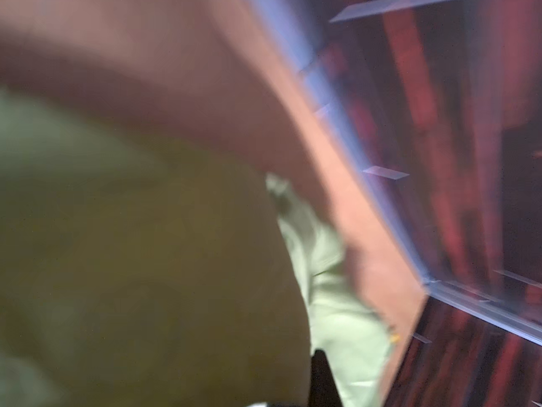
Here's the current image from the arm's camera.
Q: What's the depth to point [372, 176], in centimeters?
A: 41.8 centimeters
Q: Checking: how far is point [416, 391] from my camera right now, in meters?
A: 0.663 meters
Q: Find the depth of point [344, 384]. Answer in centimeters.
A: 31.9 centimeters
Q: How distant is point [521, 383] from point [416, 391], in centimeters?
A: 22.2 centimeters
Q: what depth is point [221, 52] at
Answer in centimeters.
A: 22.0 centimeters
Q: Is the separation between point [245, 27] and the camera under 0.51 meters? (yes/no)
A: Yes
